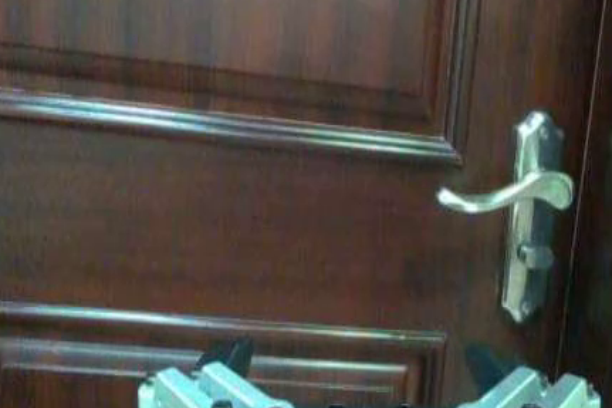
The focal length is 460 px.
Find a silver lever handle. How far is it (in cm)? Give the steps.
Pixel: (550, 186)
Opposite edges: (437, 196), (572, 189)
Size in pixels = √((572 − 437)² + (196 − 189)²) = 135 px
Real size ≈ 11.7 cm
Distance from the camera = focal length × real size ÷ size in pixels = 460 × 11.7 ÷ 135 = 39.9 cm
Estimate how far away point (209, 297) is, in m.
0.42
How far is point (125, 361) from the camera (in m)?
0.42
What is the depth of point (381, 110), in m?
0.41
